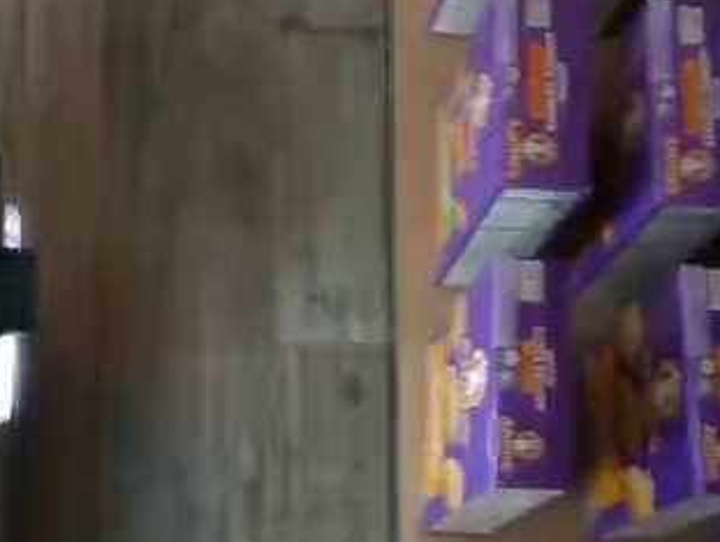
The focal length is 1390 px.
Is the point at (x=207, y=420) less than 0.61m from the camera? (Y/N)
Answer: N.
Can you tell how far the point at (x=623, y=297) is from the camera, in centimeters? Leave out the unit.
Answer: 103.6
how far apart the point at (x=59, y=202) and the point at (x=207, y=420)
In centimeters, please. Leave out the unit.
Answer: 21.0
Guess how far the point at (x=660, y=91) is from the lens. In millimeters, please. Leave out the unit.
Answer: 889
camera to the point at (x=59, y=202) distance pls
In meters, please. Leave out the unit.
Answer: 1.099
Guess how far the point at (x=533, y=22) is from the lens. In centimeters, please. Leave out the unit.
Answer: 88.9
